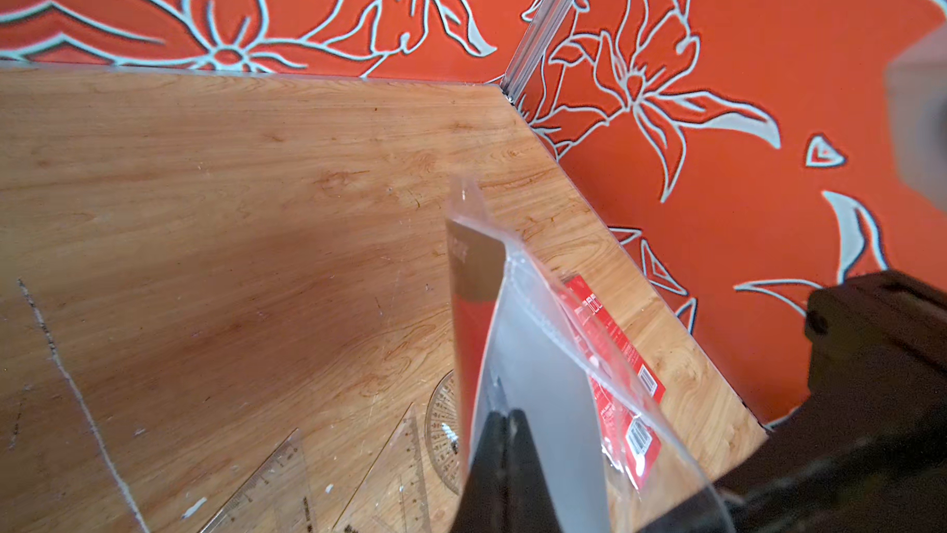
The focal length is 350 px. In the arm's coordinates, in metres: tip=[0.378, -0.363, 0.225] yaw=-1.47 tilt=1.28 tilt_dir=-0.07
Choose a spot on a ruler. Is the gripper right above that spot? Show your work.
Ruler: pixel (265, 518)
Where the gripper would land: (356, 522)
Offset right in the picture ≈ -0.052 m
Offset up in the picture ≈ -0.001 m
Picture right, in the arm's axes = (cos(yaw), sin(yaw)) = (cos(-1.47), sin(-1.47)) = (0.101, -0.995)
Picture up, in the arm's axes = (-sin(yaw), cos(yaw)) = (0.995, 0.101)
Move = offset right * picture right + offset up * picture up = -0.052 * (0.101, -0.995) + (-0.001) * (0.995, 0.101) = (-0.006, 0.052) m
New position = tip + move = (0.378, -0.363) + (-0.006, 0.052) = (0.372, -0.311) m
Length of the move = sqrt((-0.006)^2 + 0.052^2) = 0.052 m
Lined up (within 0.02 m)? 0.052 >= 0.02, so no
